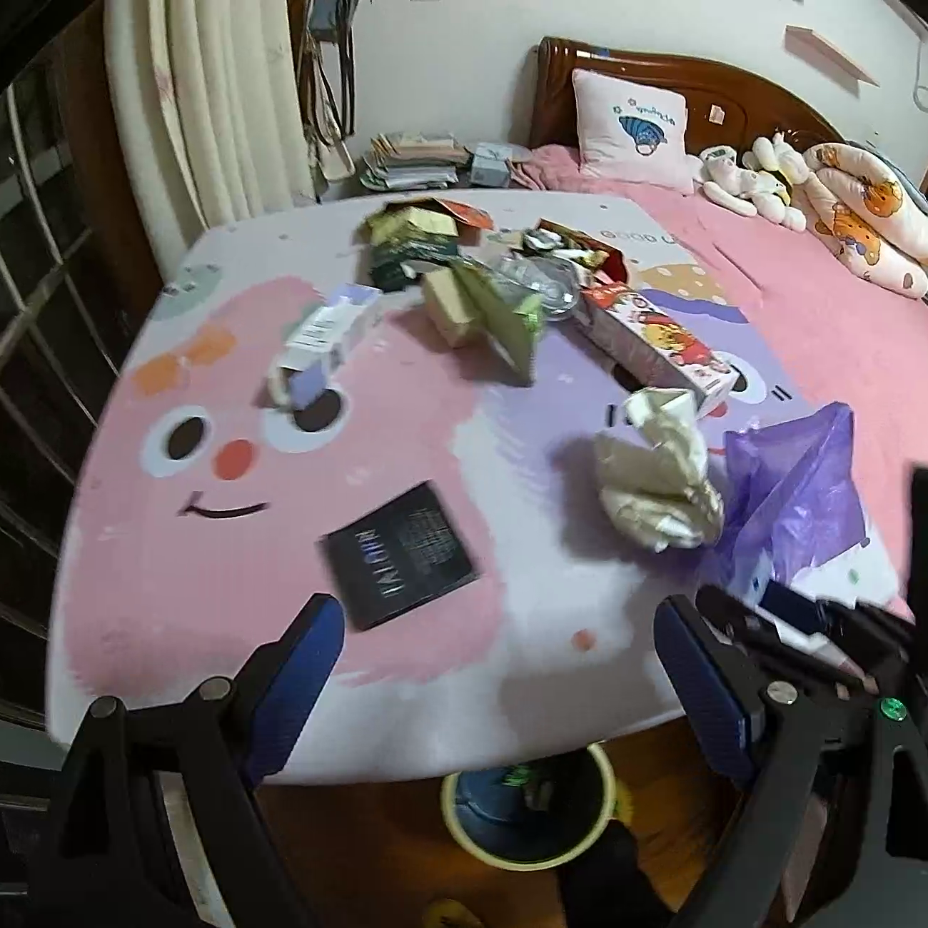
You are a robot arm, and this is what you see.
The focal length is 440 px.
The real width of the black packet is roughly 76 mm.
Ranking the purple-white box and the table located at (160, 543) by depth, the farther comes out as the purple-white box.
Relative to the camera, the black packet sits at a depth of 235 mm.
